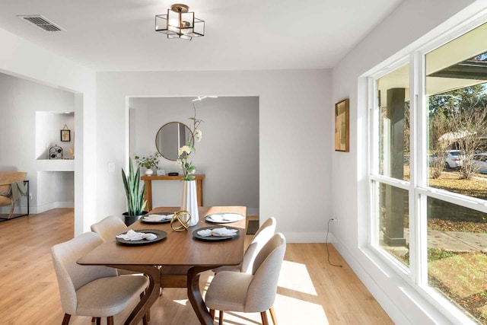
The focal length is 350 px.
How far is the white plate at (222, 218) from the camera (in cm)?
289.5
